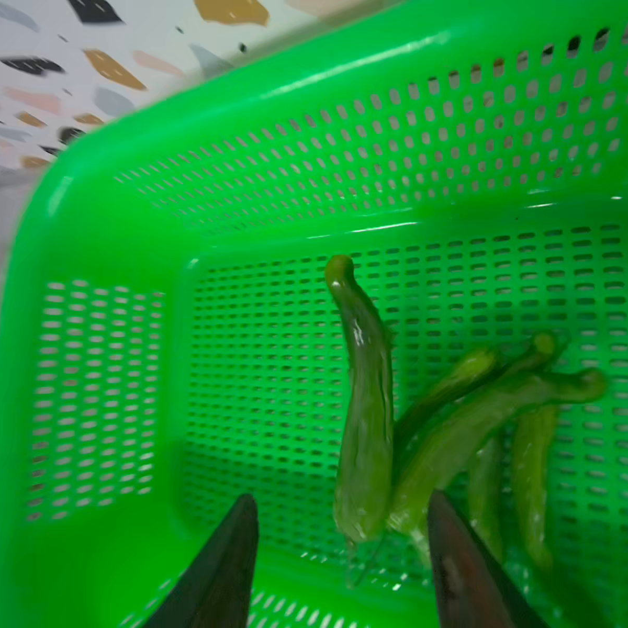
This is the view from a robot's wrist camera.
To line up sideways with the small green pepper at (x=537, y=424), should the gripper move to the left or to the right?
right
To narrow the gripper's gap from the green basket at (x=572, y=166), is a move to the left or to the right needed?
right
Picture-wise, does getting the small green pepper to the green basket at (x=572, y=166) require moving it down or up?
up
